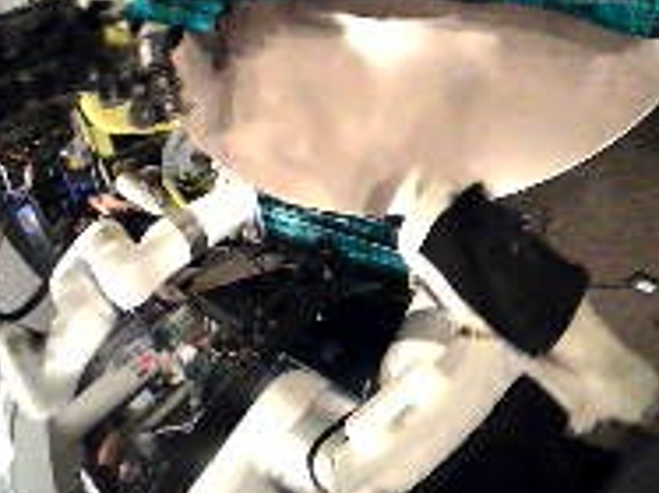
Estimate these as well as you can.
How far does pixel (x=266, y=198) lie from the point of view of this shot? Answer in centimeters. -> 51.8 cm
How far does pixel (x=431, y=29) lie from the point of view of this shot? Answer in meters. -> 0.165 m
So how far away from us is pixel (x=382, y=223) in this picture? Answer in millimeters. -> 403 mm
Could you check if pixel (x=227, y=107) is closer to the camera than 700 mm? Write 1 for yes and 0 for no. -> 1
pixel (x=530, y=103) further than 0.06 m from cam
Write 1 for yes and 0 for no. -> 1
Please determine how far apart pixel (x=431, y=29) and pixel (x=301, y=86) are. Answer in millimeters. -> 156 mm
